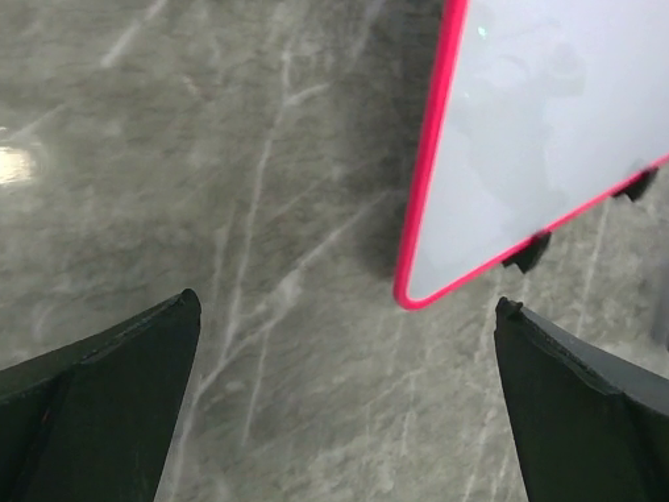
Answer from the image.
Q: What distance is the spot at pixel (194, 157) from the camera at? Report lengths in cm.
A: About 24.1 centimeters
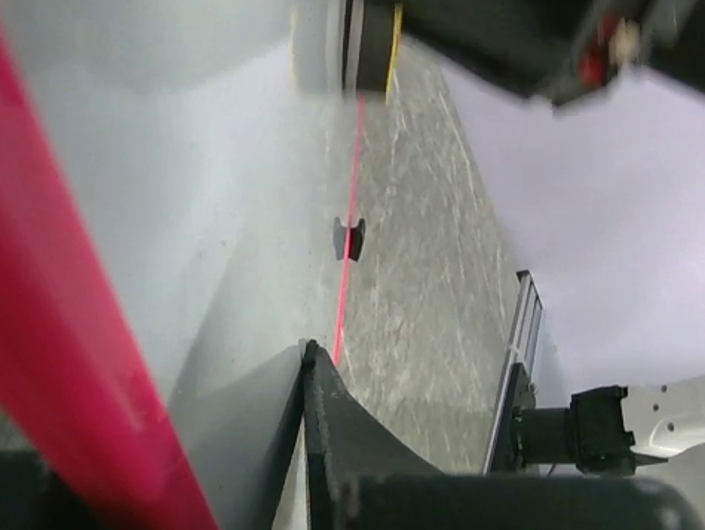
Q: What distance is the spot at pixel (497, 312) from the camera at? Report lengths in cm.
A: About 73.9 centimeters
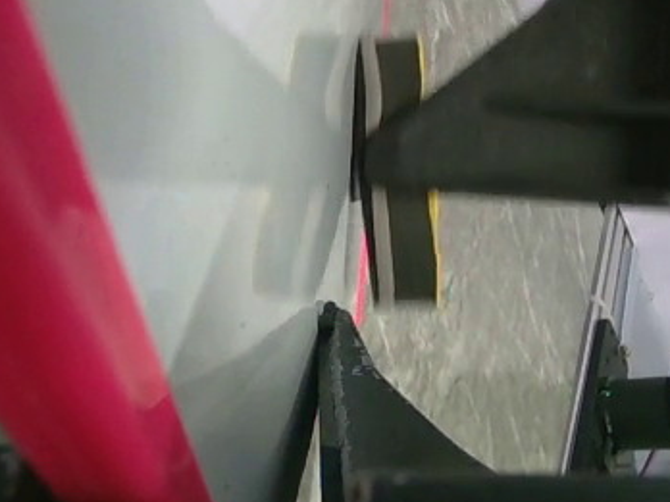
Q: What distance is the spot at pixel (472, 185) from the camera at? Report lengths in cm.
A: About 19.1 centimeters
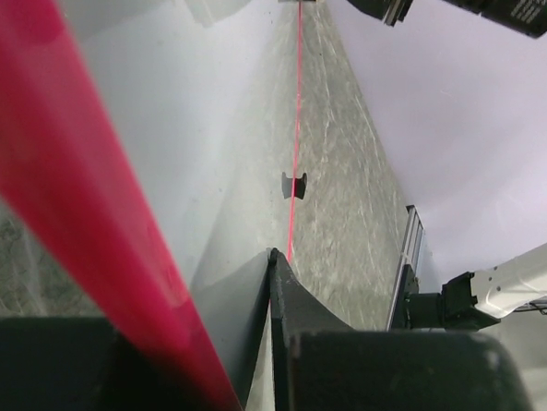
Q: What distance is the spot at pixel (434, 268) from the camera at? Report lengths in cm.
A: About 91.8 centimeters
